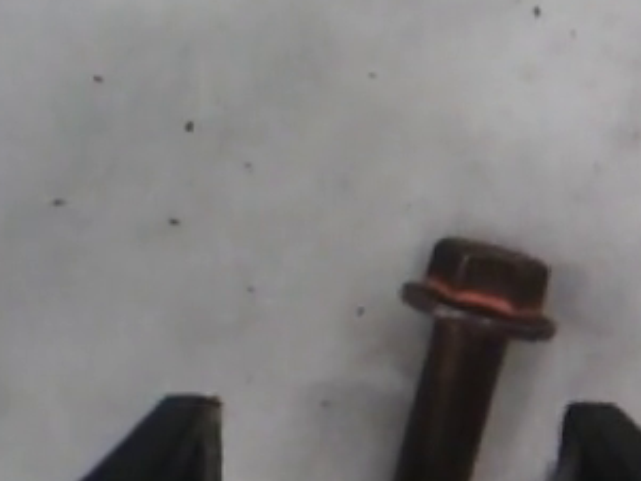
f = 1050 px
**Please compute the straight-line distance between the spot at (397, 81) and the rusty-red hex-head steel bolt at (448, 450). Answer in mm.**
50 mm

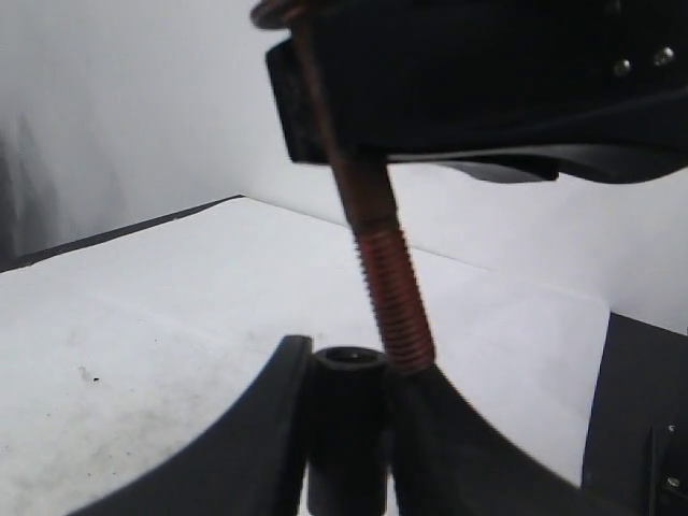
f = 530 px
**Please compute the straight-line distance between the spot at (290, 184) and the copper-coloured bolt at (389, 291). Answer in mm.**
816 mm

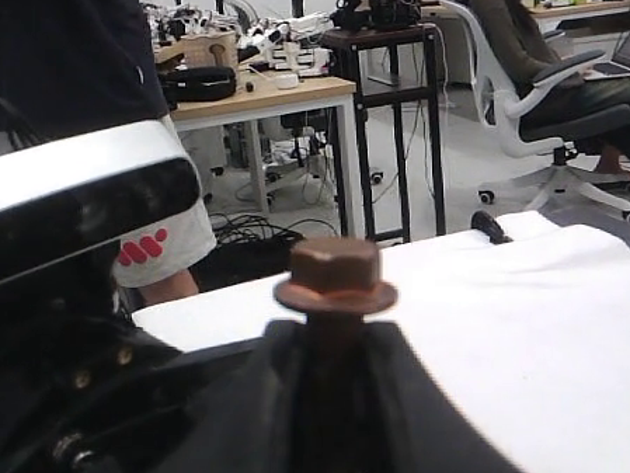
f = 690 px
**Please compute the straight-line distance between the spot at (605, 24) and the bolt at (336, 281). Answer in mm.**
3710 mm

